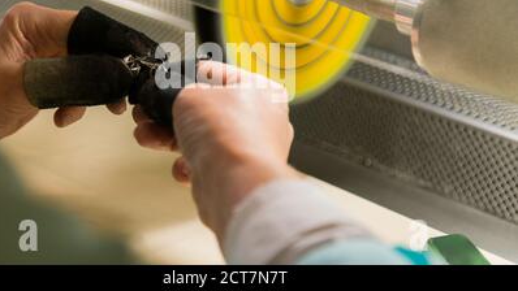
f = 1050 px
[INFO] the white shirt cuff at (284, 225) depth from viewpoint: 72 cm
